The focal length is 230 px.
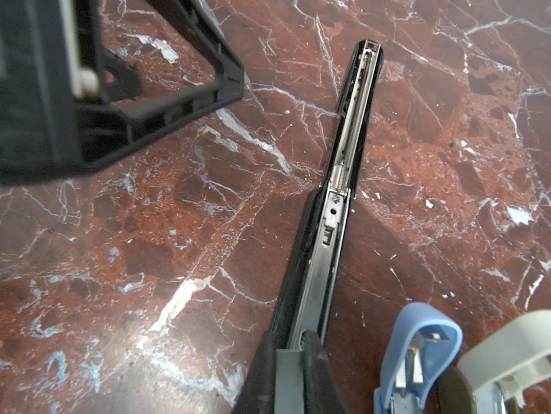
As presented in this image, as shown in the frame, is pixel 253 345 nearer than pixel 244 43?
Yes

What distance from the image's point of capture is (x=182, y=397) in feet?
0.444

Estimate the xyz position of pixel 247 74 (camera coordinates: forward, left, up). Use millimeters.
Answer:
(218, 25, 114)

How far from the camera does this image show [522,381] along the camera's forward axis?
0.113 meters

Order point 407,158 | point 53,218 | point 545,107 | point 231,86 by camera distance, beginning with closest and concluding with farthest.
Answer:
point 231,86 < point 53,218 < point 407,158 < point 545,107

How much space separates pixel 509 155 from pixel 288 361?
10.27 inches

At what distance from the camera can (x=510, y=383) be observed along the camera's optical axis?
0.386 feet

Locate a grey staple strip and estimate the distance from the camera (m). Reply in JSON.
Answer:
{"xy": [288, 373], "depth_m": 0.075}

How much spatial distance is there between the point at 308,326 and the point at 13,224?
20.2 centimetres

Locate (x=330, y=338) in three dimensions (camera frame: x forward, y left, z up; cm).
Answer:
(14.8, -3.6, -7.9)

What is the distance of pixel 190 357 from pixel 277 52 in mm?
247

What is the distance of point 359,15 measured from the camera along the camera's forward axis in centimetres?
25.4

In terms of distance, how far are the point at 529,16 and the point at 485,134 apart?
200 millimetres

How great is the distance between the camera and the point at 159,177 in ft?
0.589

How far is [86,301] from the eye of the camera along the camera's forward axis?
15.0 centimetres

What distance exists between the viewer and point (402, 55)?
0.778 ft

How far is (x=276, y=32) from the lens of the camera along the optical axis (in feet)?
0.781

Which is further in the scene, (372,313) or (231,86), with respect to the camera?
(372,313)

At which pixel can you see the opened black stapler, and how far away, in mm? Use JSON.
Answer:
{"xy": [343, 171], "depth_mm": 160}
